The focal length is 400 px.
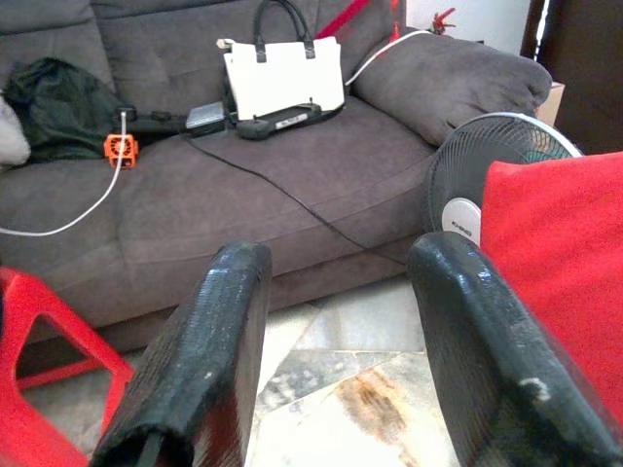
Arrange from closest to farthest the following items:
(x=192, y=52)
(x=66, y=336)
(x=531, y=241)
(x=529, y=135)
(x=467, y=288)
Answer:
(x=467, y=288) → (x=531, y=241) → (x=529, y=135) → (x=66, y=336) → (x=192, y=52)

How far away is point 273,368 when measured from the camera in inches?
36.15

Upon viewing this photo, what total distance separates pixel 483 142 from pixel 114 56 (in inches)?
36.49

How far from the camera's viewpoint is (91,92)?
3.161ft

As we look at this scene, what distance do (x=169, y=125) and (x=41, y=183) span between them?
0.304m

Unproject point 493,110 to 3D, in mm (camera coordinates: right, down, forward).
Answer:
(351, -241, 778)

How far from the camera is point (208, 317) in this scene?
64mm

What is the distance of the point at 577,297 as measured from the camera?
0.349 m

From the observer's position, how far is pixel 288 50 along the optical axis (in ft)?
3.198

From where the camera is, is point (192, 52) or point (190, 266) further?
point (192, 52)

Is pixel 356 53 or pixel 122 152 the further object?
pixel 356 53

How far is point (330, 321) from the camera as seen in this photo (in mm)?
1009

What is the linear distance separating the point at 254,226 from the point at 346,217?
185 millimetres

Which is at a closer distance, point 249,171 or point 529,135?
point 529,135

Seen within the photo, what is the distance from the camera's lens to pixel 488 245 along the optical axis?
0.476 metres

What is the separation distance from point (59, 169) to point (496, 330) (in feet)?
3.365

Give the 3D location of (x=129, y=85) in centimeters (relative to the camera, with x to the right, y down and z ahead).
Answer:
(-48.2, -38.3, 102.0)

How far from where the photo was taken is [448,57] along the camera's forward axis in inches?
34.59

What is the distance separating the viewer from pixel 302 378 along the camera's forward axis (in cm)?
88.7

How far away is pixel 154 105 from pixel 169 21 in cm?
21.7

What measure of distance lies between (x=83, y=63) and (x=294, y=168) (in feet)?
2.093

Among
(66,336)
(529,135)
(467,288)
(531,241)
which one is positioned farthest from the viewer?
(66,336)

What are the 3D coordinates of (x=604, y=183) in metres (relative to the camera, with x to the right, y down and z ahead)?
(0.259, -0.044, 0.352)
